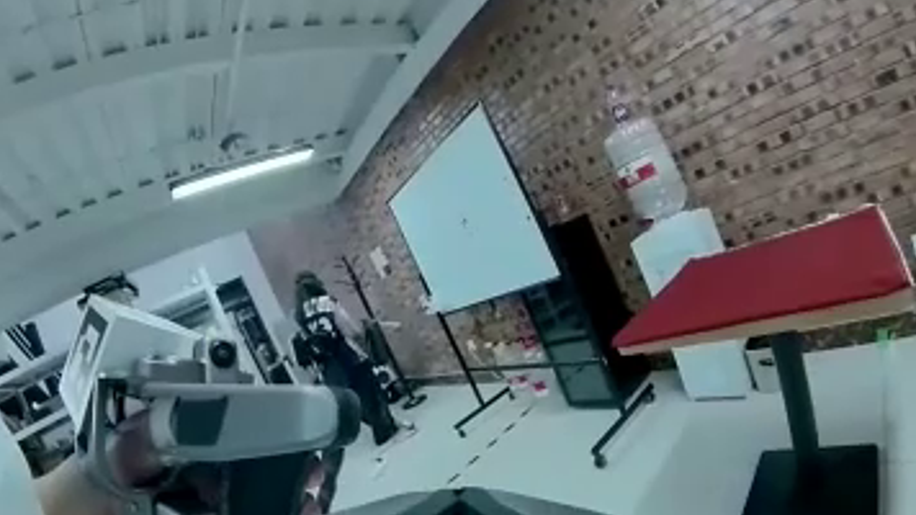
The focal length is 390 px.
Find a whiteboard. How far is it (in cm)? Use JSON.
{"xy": [464, 220], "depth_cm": 210.9}
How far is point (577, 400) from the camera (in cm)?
224.5
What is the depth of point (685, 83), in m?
1.511
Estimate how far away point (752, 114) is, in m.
1.360
